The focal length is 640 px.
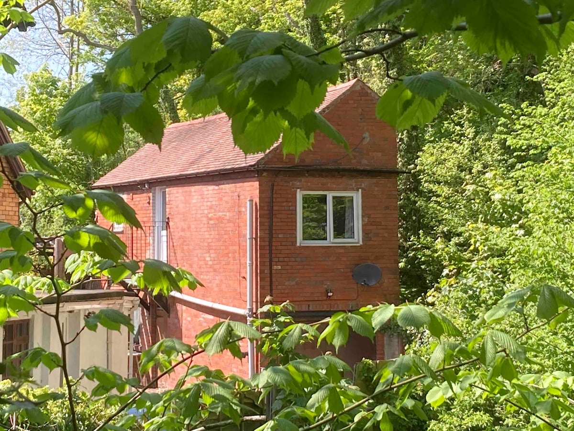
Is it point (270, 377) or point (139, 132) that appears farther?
point (270, 377)

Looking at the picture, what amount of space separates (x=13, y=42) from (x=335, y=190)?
24.8 meters

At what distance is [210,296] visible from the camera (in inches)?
588

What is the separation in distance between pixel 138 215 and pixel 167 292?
1451 centimetres

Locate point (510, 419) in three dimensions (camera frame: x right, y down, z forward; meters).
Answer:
(1.91, 1.75, 5.47)

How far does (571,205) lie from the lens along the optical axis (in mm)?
7980

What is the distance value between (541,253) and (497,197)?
14.9 ft

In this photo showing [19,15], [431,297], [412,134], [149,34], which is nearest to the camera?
[149,34]

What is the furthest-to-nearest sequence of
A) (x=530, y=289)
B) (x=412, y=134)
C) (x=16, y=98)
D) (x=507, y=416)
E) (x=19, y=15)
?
(x=16, y=98) → (x=412, y=134) → (x=507, y=416) → (x=19, y=15) → (x=530, y=289)

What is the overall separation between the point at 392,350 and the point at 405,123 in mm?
12445

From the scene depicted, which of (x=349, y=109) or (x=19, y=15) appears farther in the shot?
(x=349, y=109)

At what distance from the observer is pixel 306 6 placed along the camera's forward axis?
1569 mm

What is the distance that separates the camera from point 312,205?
13.7m

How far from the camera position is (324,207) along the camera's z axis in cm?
1377

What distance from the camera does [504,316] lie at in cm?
236

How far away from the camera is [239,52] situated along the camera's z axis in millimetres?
1188

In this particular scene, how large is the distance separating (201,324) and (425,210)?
20.3ft

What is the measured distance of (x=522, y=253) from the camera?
8086 millimetres

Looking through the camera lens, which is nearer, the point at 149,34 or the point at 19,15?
the point at 149,34

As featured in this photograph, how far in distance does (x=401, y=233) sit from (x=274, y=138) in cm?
1585

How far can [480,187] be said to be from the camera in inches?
563

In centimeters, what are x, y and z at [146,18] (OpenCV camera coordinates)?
(-646, -905, 2942)

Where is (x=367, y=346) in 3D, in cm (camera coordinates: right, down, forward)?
(184, 300, 1462)
